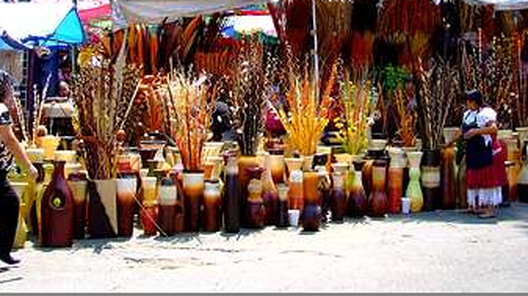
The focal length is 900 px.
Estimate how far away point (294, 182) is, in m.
6.504
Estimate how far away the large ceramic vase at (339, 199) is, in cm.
656.8
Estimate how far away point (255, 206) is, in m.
6.367
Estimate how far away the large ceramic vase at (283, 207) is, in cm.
642.8
